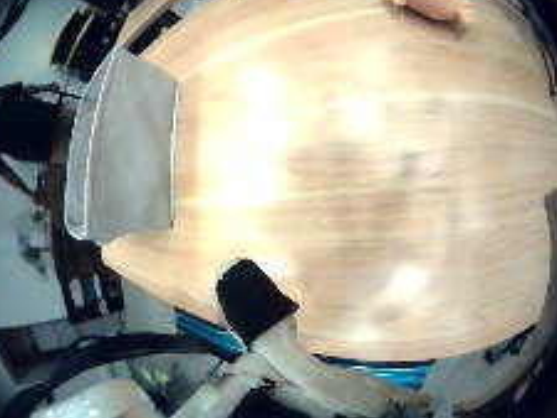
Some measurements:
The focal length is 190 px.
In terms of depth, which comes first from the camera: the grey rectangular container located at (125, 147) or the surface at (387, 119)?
surface at (387, 119)
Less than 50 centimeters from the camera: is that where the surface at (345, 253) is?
yes
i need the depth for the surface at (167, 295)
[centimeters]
32.6
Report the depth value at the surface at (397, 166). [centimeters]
18.5
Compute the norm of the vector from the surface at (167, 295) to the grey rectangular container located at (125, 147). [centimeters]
30.3
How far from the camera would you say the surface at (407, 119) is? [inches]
7.0
